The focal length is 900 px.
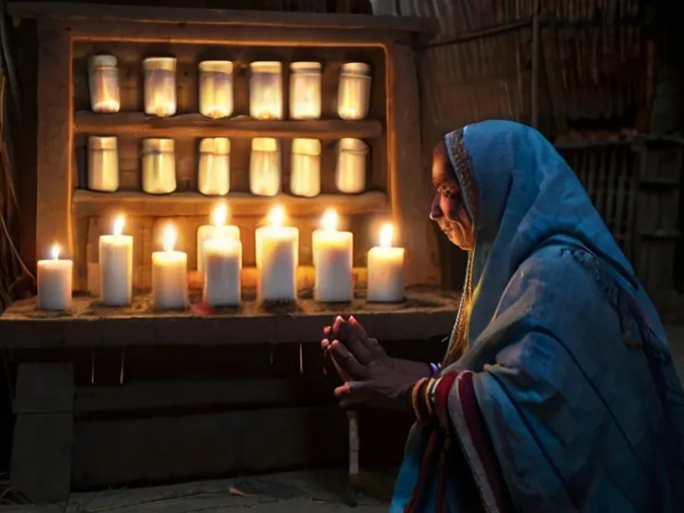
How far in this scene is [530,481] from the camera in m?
1.73

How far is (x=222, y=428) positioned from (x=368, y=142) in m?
1.21

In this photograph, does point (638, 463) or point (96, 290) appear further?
point (96, 290)

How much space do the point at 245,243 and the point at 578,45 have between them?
3149 millimetres

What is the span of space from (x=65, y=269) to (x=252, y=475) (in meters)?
0.94

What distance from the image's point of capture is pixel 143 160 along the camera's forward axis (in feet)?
10.8

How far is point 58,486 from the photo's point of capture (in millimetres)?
2867

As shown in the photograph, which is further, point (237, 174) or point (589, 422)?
point (237, 174)

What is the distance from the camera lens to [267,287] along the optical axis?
299 centimetres

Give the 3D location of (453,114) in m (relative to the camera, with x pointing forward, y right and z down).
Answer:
(5.02, 0.62, -0.79)

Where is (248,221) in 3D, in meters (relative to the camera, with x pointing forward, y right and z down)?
(3.40, -0.35, -0.13)

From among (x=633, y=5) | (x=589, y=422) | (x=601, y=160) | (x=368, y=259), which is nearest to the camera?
(x=589, y=422)

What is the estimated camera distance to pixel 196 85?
11.0 feet

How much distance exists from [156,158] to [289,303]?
2.50 ft

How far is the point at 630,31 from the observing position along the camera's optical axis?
5.68 meters

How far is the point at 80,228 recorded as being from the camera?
327 centimetres

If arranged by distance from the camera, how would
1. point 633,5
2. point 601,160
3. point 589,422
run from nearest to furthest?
1. point 589,422
2. point 633,5
3. point 601,160

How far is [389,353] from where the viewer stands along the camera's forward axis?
10.1ft

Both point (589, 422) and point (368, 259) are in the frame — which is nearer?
point (589, 422)

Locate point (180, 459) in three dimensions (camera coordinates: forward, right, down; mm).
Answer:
(3036, -542, 681)

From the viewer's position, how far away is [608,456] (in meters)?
1.75

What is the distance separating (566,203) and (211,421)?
1.63 meters

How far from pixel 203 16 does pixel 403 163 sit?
2.94 ft
